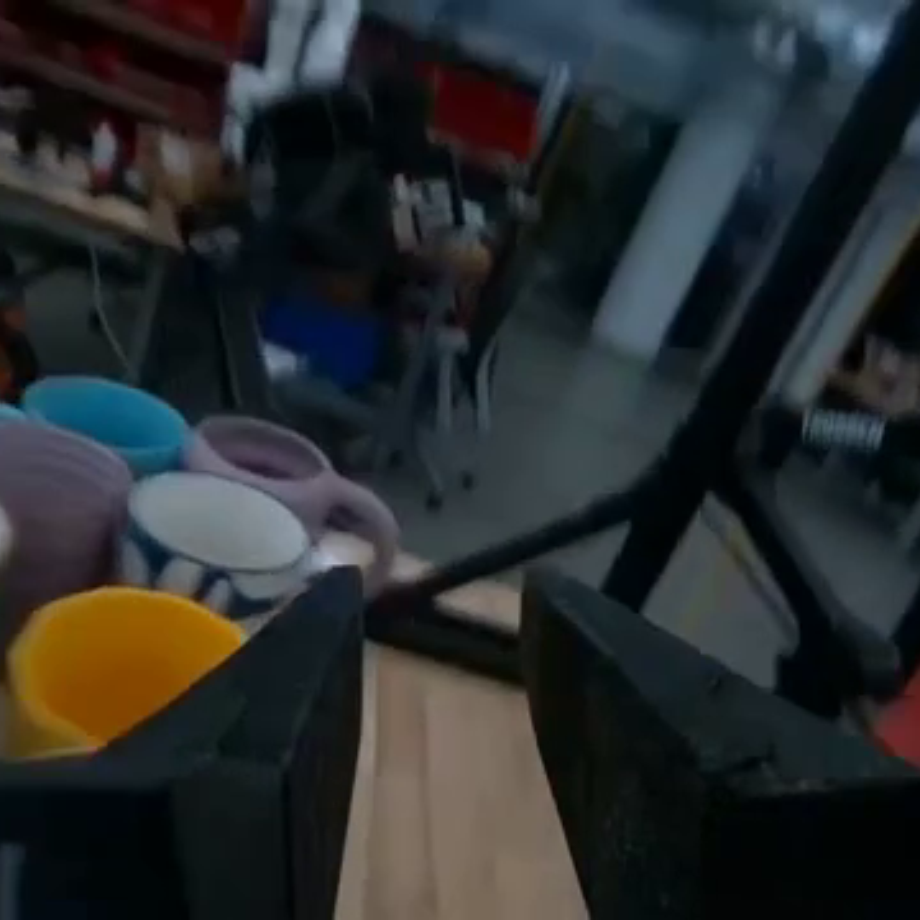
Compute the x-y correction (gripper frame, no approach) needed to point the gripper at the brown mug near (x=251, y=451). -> left 8cm, down 10cm
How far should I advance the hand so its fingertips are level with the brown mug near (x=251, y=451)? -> 35cm
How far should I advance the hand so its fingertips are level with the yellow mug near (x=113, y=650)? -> 18cm
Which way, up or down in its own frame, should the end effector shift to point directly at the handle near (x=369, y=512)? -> down
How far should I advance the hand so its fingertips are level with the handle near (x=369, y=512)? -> 35cm
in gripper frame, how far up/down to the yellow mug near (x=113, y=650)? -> down 12cm
